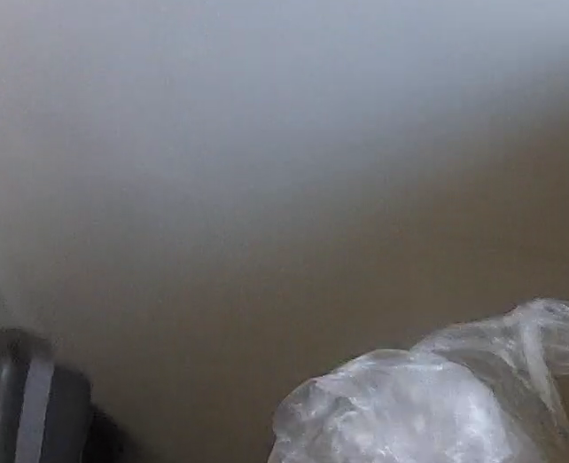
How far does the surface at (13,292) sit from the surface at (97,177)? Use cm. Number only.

23.6

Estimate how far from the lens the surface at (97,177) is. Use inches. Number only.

17.9

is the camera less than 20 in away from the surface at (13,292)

no

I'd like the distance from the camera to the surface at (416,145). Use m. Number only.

0.330

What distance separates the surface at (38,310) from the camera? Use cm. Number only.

62.1

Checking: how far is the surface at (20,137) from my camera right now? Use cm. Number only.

46.7

